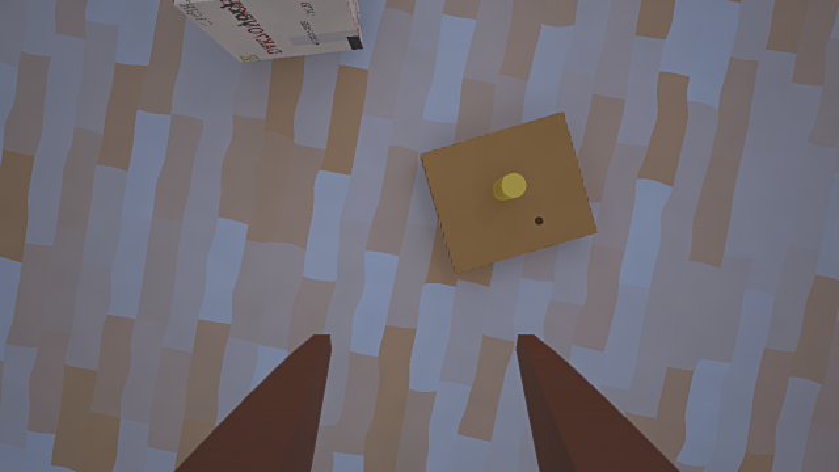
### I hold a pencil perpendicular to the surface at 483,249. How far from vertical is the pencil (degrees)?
0 degrees.

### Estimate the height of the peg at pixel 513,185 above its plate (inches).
1.1 in.

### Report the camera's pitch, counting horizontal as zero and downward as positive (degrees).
88 degrees.

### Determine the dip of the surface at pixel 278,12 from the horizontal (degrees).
90 degrees.

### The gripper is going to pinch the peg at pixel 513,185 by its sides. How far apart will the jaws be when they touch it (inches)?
0.4 in.

